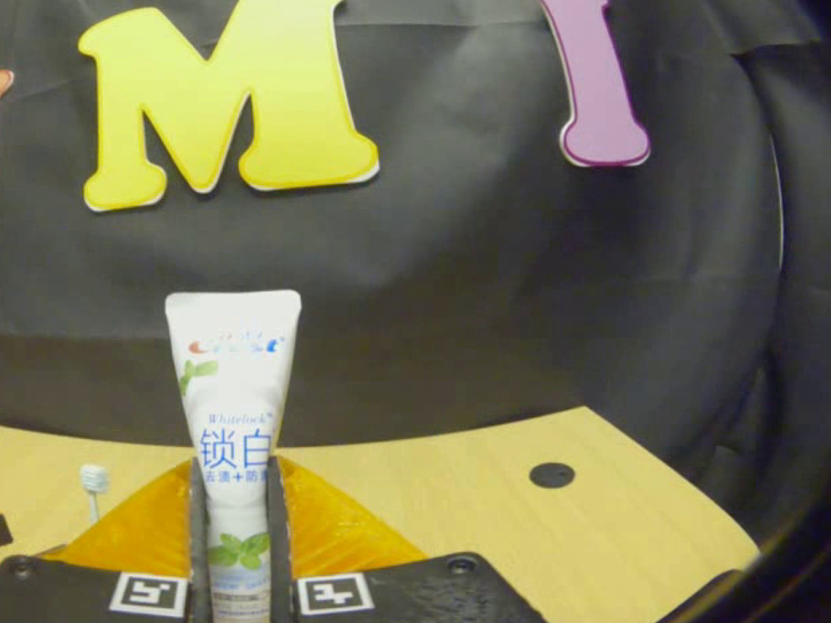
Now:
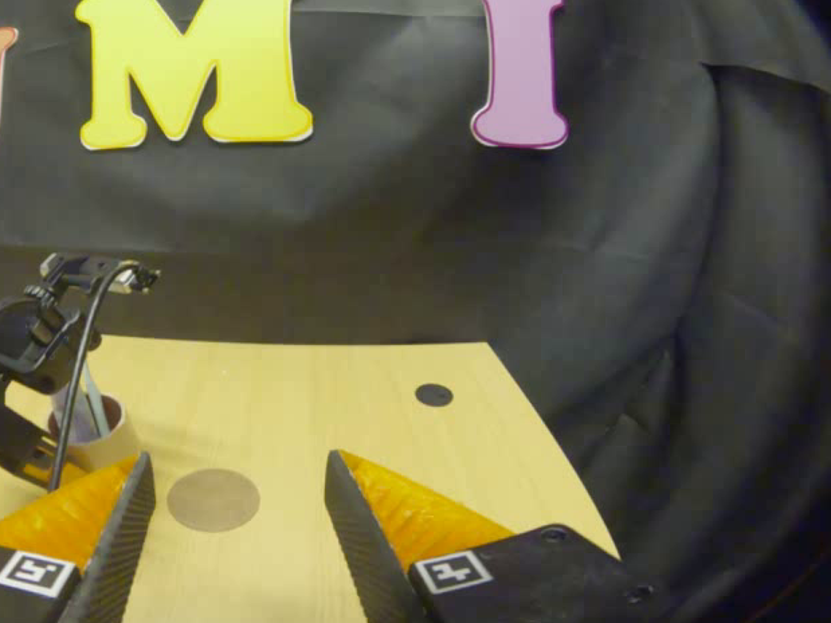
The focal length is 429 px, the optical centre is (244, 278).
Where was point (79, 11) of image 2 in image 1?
[84, 42]
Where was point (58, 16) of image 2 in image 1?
[58, 55]
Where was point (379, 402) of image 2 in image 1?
[488, 493]
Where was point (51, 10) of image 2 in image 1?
[51, 48]
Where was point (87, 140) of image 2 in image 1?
[93, 198]
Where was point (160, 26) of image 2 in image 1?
[179, 52]
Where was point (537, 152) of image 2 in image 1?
[626, 169]
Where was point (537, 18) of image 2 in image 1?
[593, 18]
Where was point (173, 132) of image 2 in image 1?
[201, 181]
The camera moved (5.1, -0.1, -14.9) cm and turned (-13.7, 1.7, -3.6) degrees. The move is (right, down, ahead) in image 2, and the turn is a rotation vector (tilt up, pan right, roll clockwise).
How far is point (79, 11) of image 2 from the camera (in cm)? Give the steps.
Same point in image 1: (84, 42)
Lens distortion: too large to triangulate
Estimated depth ≈ 53.8 cm
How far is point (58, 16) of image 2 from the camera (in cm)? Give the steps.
Same point in image 1: (58, 55)
Lens distortion: too large to triangulate
Estimated depth ≈ 55.0 cm
